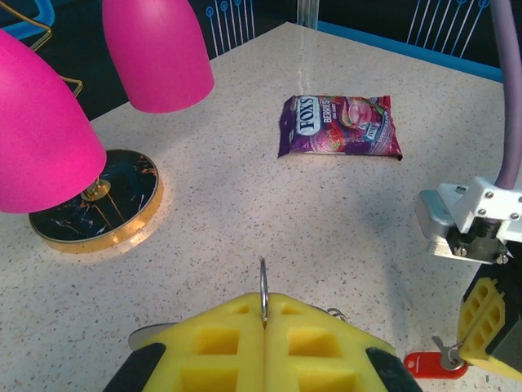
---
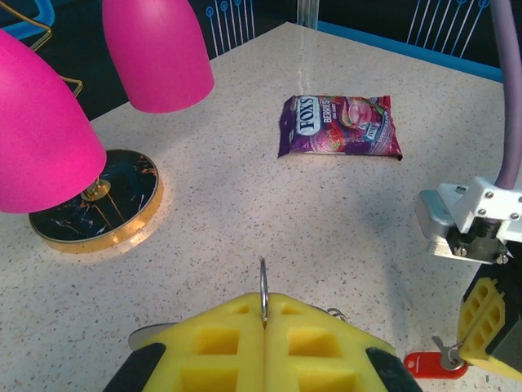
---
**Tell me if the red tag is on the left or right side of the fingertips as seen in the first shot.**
Right

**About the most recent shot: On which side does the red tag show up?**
Right

